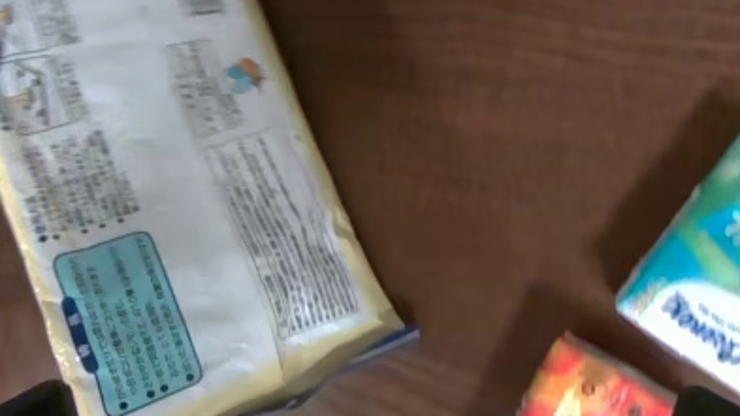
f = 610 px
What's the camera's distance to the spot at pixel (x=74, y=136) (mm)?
230 mm
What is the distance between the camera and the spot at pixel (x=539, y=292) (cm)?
24.3 cm
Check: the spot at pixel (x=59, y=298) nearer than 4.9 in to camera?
No
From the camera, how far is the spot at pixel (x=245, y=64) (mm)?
267 mm
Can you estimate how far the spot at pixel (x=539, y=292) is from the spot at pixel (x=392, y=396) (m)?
0.079 m
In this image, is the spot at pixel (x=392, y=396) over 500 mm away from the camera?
No
